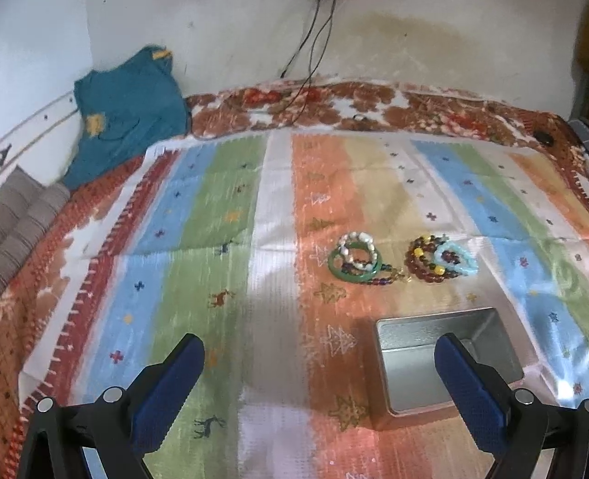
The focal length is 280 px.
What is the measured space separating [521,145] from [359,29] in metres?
0.700

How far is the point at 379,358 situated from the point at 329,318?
0.357 ft

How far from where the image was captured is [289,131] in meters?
0.718

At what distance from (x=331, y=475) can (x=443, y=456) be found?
11.1cm

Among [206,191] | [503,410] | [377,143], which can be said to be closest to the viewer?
[503,410]

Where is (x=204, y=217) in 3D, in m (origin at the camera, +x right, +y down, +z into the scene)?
(-0.155, -0.039, 0.473)

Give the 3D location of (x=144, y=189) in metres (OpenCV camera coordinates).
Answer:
(-0.342, -0.117, 0.572)

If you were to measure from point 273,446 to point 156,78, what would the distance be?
111.4 centimetres

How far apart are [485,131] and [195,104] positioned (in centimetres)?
100.3

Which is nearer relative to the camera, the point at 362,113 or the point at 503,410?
the point at 503,410

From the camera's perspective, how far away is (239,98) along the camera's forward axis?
89.2 cm

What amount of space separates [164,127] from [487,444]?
2.979 ft

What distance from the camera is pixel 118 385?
25.4cm

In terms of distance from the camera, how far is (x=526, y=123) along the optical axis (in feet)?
2.560

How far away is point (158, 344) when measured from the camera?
11.79 inches

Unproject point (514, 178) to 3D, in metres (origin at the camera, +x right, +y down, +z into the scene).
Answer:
(0.574, -0.176, 0.573)

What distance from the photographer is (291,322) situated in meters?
0.319

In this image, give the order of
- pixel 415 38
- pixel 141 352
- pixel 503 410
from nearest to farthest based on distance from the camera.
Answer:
1. pixel 503 410
2. pixel 141 352
3. pixel 415 38

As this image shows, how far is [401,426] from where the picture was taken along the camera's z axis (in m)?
0.209

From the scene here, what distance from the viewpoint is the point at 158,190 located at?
0.563 meters

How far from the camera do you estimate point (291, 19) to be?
766 mm

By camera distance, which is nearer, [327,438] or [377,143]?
[327,438]
